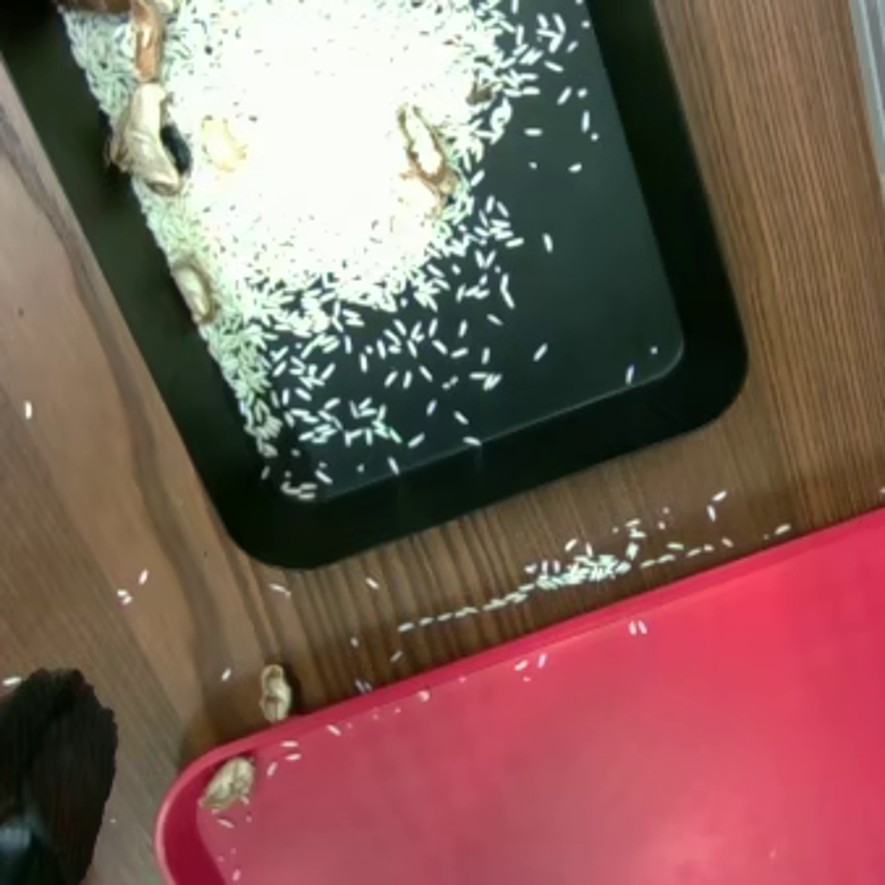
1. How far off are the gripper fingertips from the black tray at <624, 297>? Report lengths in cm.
The fingertips are 24.1 centimeters from the black tray at <624, 297>.
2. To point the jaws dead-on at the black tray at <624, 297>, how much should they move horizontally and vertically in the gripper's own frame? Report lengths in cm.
The alignment correction needed for the black tray at <624, 297> in the gripper's own frame is 4.0 centimeters right and 2.9 centimeters down.
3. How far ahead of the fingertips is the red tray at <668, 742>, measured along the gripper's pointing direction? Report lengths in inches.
The red tray at <668, 742> is 7.9 inches ahead.
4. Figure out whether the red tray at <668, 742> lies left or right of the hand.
Right, as far as I can tell.
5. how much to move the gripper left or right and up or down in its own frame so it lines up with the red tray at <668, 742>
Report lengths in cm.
In the gripper's frame, pointing the fingers straight at the red tray at <668, 742> calls for a shift of 6.7 centimeters right and 22.1 centimeters down.
